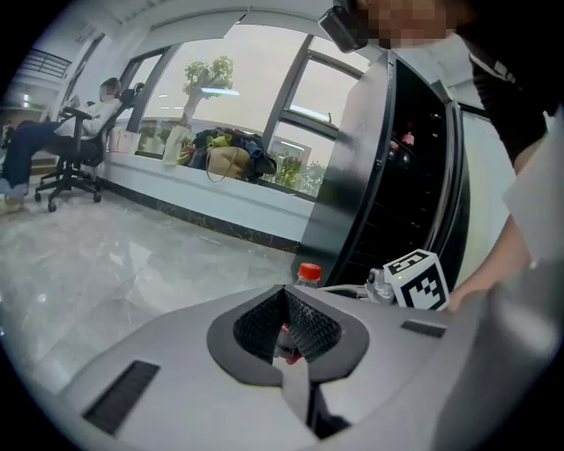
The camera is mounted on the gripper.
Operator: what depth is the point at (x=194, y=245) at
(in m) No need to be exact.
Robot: 0.64 meters
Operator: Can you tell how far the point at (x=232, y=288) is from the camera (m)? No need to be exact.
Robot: 0.46 meters
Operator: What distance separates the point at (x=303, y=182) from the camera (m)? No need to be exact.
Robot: 1.13 meters
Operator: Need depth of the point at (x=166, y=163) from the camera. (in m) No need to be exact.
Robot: 0.70 meters
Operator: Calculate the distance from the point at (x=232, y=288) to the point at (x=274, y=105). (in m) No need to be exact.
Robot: 1.30 meters
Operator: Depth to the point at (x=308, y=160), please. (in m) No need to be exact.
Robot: 1.09 meters
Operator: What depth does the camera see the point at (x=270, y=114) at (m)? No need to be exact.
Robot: 0.91 meters
